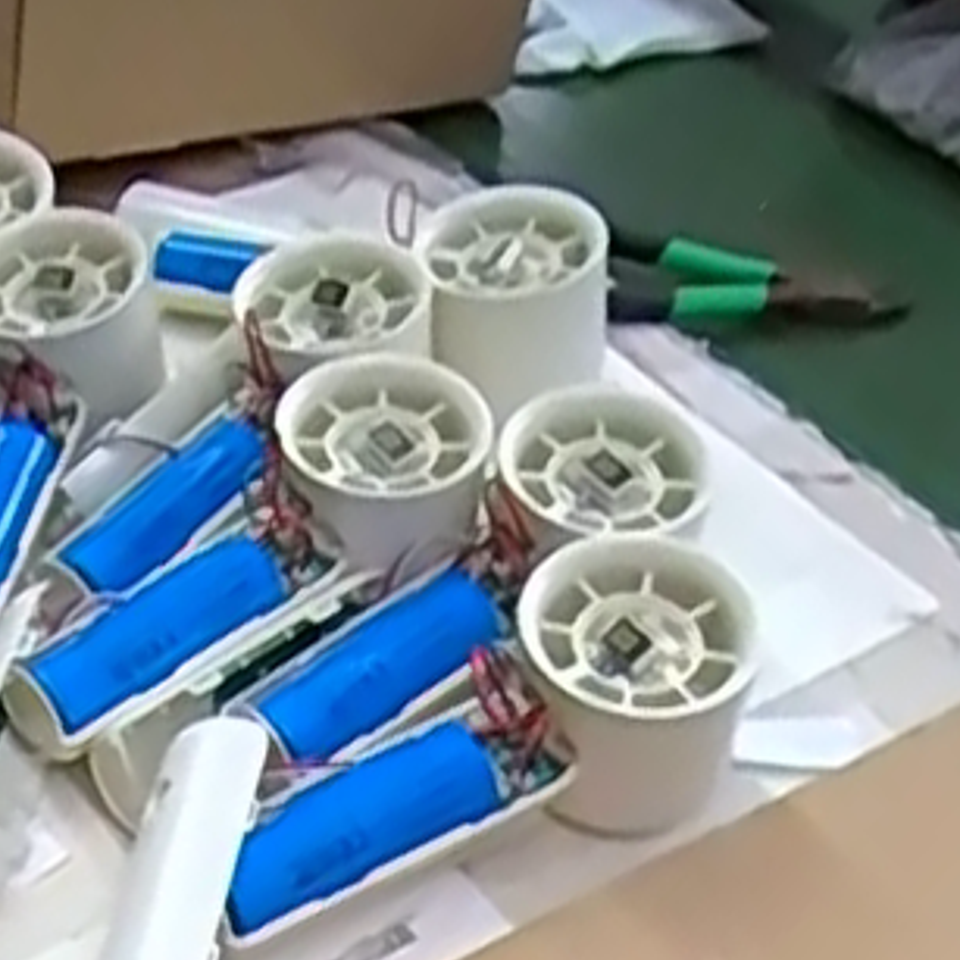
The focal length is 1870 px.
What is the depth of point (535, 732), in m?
0.429
